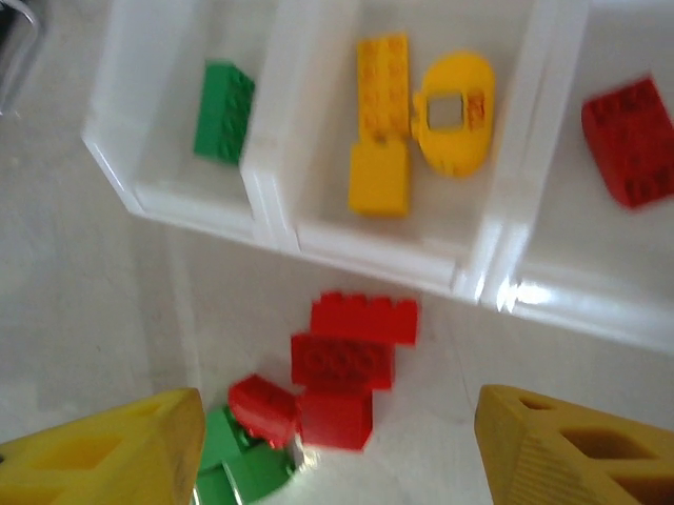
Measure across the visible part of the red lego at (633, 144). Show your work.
Real size ≈ 6.2 cm
Edge pixels: (611, 91), (657, 200)
Size in the image = √((657 - 611)² + (200 - 91)²) = 118 px
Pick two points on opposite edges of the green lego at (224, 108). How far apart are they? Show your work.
Real size ≈ 6.6 cm
Edge pixels: (217, 160), (232, 62)
Size in the image = √((232 - 217)² + (160 - 62)²) = 99 px
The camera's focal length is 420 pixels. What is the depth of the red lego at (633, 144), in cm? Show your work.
Depth = focal length · real size / size in the image = 420 · 6.2 / 118 = 22.1 cm
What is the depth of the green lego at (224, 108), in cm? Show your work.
Depth = focal length · real size / size in the image = 420 · 6.6 / 99 = 28.0 cm
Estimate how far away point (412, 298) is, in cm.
26.4
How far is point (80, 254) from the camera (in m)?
0.35
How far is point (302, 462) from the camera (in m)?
0.28
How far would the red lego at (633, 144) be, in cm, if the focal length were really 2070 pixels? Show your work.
Depth = focal length · real size / size in the image = 2070 · 6.2 / 118 = 108.8 cm
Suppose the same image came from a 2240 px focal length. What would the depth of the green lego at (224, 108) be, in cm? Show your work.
Depth = focal length · real size / size in the image = 2240 · 6.6 / 99 = 149.3 cm
